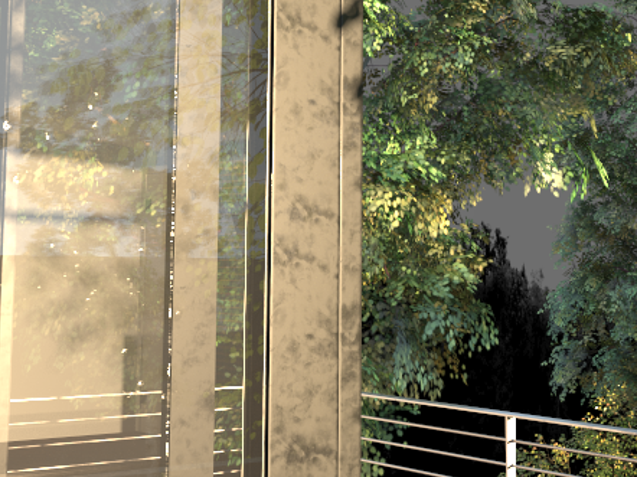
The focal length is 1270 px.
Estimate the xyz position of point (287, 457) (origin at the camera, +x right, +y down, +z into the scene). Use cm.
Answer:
(-5, 36, 218)

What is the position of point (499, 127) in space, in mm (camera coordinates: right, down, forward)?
(1681, -1036, 11876)

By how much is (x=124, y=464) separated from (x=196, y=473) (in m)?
0.14

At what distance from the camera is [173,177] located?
205 cm

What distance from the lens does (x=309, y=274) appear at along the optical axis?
7.27ft

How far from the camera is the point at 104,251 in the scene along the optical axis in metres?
1.97

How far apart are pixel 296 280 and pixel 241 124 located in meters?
0.28

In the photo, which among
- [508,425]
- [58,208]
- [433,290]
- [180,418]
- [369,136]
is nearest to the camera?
[58,208]

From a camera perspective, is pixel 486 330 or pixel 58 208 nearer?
pixel 58 208

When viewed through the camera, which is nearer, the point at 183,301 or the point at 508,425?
the point at 183,301

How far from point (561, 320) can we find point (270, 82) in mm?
15381

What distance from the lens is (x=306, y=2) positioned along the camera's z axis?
7.27 feet

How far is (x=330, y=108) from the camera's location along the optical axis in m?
2.25

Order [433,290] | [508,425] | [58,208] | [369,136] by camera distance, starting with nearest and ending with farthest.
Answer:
[58,208]
[508,425]
[433,290]
[369,136]

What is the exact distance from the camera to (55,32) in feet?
6.29

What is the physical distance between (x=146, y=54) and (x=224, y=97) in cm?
16

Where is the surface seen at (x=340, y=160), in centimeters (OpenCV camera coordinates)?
(4, -14, 226)

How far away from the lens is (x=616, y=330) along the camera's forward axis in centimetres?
1889

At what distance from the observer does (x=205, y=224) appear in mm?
2090

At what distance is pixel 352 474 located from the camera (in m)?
2.27

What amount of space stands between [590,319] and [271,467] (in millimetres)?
15485

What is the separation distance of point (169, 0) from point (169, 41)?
7 cm

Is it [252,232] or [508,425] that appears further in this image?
[508,425]
